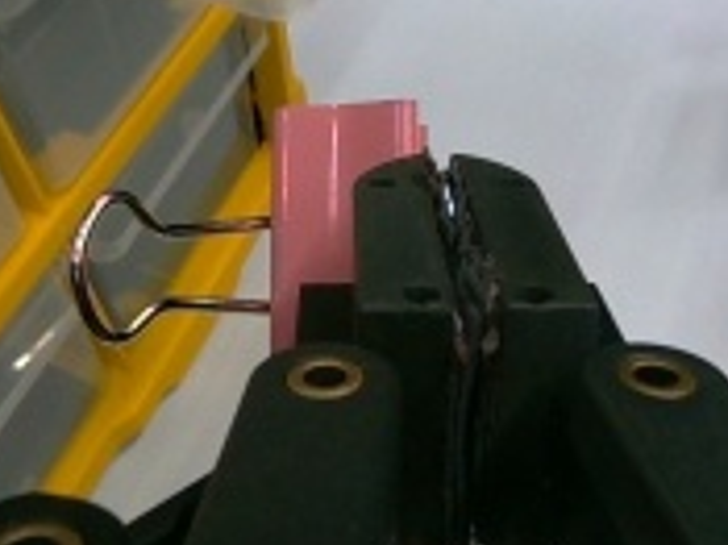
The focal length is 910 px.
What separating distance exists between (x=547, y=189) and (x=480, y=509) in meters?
0.336

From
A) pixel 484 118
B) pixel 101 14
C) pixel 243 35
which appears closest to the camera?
pixel 101 14

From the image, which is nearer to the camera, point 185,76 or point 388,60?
point 185,76

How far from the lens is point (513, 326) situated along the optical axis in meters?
0.080

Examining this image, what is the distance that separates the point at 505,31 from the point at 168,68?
0.229 m

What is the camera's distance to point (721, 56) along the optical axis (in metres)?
0.450

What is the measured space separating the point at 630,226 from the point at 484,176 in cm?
30.3

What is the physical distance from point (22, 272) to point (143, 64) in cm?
7.5

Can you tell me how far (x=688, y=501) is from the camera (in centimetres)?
6.2

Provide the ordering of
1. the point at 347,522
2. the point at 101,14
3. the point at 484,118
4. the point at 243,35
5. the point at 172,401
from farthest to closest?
the point at 484,118, the point at 172,401, the point at 243,35, the point at 101,14, the point at 347,522

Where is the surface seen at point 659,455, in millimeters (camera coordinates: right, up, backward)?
(21, -13, -66)

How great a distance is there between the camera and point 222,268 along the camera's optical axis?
36.1 centimetres

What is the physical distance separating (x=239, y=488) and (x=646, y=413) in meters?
0.031

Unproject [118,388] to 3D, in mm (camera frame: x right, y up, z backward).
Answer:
(-89, -42, -331)

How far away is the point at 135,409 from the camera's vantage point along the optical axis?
32.9 centimetres

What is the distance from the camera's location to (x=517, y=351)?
0.080 meters

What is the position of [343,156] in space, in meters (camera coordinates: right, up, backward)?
(-0.003, 0.015, -0.118)

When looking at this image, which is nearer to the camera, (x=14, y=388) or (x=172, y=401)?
(x=14, y=388)

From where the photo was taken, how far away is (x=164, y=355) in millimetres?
339

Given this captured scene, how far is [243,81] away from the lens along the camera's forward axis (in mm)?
353

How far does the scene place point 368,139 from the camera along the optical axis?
11.9cm

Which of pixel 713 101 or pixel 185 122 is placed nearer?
pixel 185 122

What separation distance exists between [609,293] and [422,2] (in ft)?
0.651
